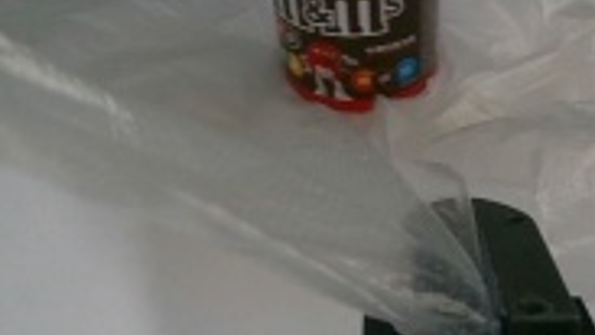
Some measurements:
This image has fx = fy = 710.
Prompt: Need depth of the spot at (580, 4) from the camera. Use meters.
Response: 0.311

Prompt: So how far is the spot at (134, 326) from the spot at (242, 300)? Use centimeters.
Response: 3.2

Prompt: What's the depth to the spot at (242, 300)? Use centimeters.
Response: 22.1

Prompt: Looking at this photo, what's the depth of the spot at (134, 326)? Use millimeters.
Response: 220

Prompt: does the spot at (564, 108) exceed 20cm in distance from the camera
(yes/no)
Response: Yes

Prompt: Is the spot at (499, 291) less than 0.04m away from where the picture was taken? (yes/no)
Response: No

